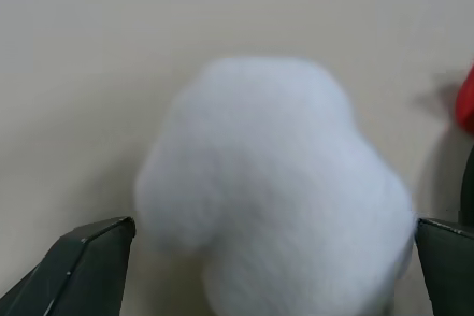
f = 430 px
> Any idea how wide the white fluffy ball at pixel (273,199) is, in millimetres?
Roughly 44 mm.
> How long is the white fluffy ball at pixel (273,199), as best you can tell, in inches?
Roughly 2.5 in.
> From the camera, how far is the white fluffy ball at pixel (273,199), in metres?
Roughly 0.078 m.
